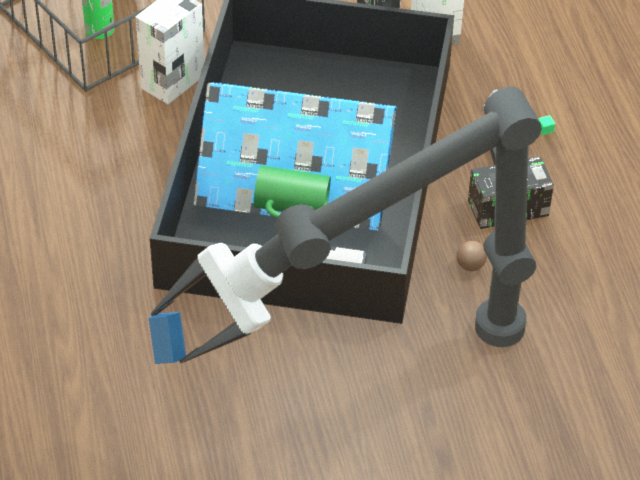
distance from camera to the mug at (289, 189): 3.0 m
depth reading for the spot at pixel (206, 464): 2.8 m
distance from the block at (167, 337) to the spot at pixel (281, 167): 0.5 m
the spot at pixel (105, 422) z-depth: 2.8 m
real distance the spot at pixel (206, 464) to the box at (288, 143): 0.6 m
the spot at pixel (281, 167) camera depth: 3.0 m
